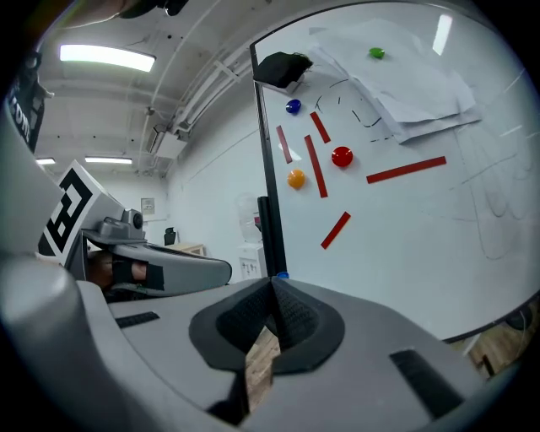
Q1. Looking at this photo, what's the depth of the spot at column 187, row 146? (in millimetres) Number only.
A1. 2544

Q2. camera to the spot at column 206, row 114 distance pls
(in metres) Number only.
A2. 2.049

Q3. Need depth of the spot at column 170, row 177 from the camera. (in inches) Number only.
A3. 131.3

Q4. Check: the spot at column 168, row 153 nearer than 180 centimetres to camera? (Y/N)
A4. N.

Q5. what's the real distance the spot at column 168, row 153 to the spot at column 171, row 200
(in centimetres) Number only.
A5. 154.1

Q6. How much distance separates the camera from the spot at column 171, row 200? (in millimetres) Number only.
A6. 3366

